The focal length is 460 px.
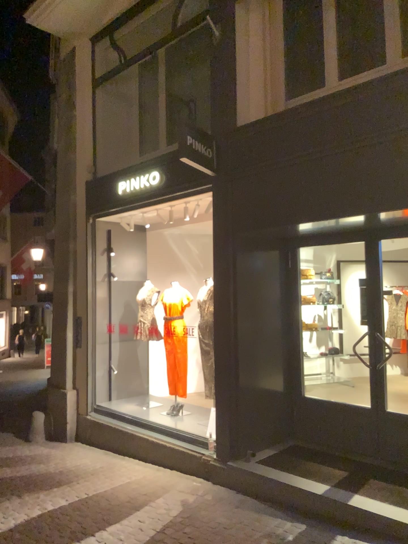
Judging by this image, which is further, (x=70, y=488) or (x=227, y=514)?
(x=70, y=488)

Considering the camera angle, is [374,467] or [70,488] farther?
[70,488]

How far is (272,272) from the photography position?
16.1 ft

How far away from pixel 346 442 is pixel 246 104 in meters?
3.59

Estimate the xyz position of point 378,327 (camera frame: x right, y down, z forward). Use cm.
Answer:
(172, 60, 449)

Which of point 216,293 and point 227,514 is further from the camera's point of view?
point 216,293

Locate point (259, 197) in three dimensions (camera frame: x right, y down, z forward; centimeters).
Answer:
(54, -65, 435)

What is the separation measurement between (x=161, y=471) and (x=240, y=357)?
161 cm

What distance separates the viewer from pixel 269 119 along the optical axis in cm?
425

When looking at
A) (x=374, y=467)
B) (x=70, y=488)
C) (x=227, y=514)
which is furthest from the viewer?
(x=70, y=488)

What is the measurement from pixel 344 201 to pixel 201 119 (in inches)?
76.7

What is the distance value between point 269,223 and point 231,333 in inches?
45.1

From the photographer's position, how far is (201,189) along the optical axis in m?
4.75

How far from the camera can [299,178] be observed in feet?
13.2

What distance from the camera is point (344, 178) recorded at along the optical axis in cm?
372

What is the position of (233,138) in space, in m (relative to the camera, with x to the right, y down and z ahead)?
(0.31, -1.28, 4.55)

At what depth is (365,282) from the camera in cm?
450

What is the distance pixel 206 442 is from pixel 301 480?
1218mm

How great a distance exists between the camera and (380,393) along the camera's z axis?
4461 mm

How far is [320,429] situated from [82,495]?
248cm

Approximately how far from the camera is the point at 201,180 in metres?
4.78

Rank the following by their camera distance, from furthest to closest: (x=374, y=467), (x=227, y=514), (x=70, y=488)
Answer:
(x=70, y=488) → (x=374, y=467) → (x=227, y=514)

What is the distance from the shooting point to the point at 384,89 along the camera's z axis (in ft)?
11.5
